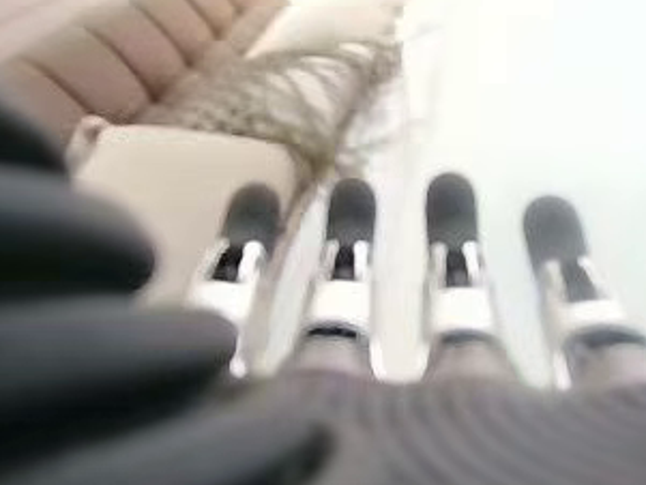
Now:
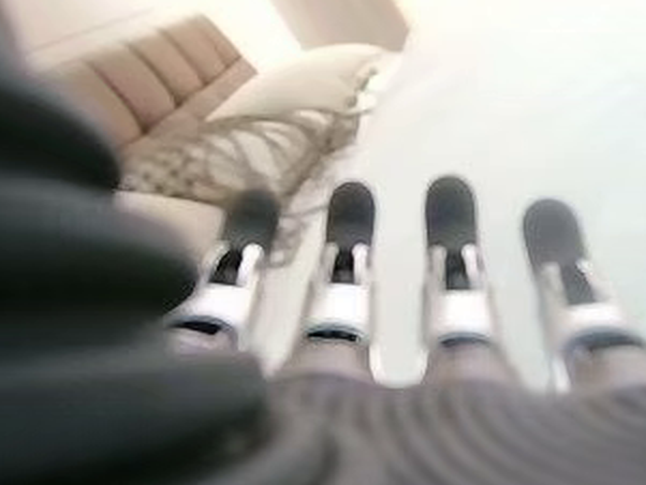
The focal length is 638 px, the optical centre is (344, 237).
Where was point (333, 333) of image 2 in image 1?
on the gripper
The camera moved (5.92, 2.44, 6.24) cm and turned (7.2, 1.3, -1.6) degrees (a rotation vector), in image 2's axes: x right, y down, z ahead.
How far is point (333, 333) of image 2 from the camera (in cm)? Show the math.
In image 1: it moves with the camera, so can't triangulate
Depth by eye ≈ 11.3 cm
